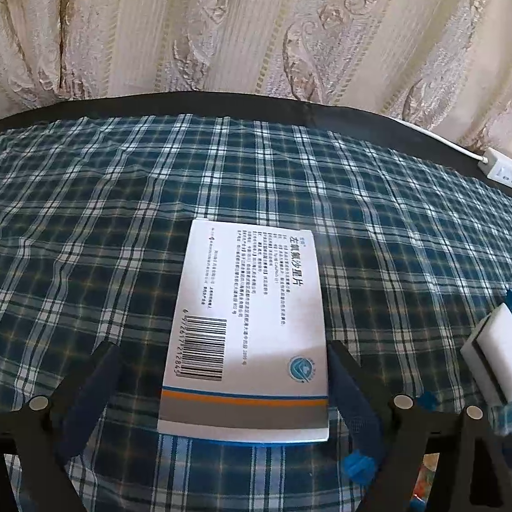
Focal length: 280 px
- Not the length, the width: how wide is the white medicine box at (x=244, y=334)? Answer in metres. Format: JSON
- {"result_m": 0.062}
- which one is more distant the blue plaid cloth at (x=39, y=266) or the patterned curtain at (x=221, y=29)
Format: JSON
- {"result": "patterned curtain"}
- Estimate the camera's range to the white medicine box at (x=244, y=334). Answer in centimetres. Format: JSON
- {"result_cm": 10.5}
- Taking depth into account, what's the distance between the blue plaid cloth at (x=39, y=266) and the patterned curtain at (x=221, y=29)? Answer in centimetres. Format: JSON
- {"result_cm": 27.8}
